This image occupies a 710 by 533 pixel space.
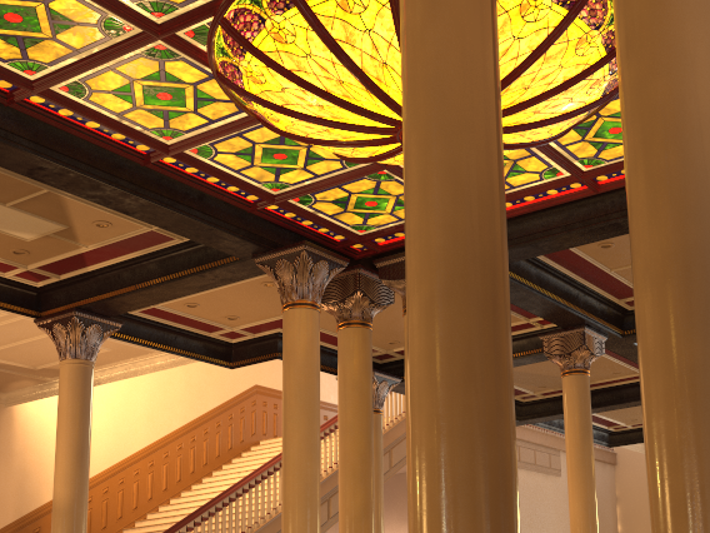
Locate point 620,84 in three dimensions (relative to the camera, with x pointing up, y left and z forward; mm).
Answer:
(569, -823, 3395)

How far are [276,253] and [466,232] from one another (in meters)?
7.16

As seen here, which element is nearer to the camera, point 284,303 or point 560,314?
point 284,303

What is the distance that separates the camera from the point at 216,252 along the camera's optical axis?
11193 mm

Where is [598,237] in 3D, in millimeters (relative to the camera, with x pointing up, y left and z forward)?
(296, -2346, 10407)

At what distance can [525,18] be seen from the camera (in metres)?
6.87

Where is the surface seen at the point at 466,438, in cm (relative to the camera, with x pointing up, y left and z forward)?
(-53, -35, 335)

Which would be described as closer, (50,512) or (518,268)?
(518,268)

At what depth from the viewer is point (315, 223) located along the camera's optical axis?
10.7 metres

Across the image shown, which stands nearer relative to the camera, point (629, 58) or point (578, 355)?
point (629, 58)

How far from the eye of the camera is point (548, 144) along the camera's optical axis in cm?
920

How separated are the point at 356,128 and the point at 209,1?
1235 mm

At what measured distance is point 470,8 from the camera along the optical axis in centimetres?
388

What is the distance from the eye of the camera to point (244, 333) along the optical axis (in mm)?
14314

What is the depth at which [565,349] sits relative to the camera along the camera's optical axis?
13.3 m

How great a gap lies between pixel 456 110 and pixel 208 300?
9.65m

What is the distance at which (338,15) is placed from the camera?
6908mm

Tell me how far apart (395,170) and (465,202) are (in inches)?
237

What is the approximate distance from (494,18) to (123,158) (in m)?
5.91

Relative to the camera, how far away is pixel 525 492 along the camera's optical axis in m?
22.4

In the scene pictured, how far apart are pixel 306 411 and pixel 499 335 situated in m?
6.85

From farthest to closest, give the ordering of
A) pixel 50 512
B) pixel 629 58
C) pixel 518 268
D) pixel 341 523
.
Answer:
1. pixel 50 512
2. pixel 518 268
3. pixel 341 523
4. pixel 629 58

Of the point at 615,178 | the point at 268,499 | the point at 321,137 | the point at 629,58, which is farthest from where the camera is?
the point at 268,499
